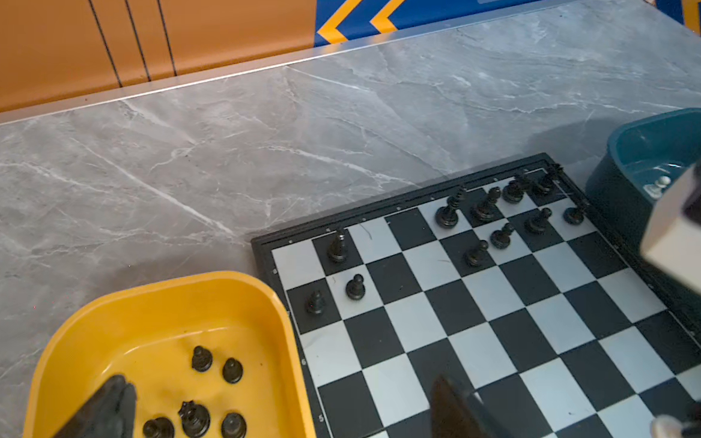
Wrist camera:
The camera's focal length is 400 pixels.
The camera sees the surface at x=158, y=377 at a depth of 11.8 inches.
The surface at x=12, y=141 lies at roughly 15.3 inches from the camera.
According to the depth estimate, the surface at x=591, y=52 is 23.6 inches from the camera.
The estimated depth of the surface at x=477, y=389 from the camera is 12.6 inches.
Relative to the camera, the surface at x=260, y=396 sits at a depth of 12.1 inches.
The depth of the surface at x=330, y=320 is 12.9 inches.
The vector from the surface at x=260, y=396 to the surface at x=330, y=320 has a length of 2.9 inches.
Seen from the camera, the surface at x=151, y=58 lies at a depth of 18.5 inches.
